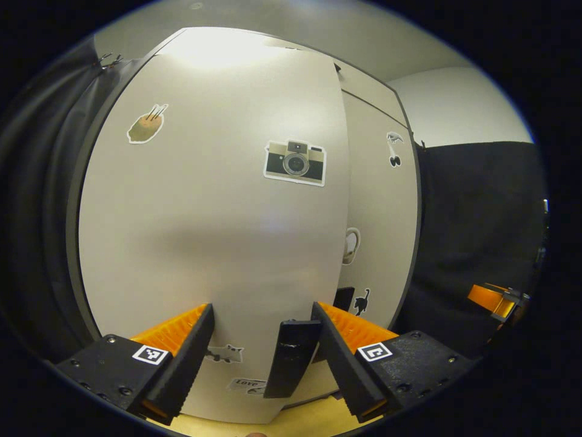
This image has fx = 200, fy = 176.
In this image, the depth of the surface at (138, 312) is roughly 11.0 cm.
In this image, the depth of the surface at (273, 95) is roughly 13.8 cm.
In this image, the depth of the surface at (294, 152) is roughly 14.1 cm.
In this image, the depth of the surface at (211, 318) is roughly 11.9 cm.
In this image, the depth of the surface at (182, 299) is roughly 12.1 cm.
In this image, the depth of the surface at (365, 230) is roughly 23.9 cm.
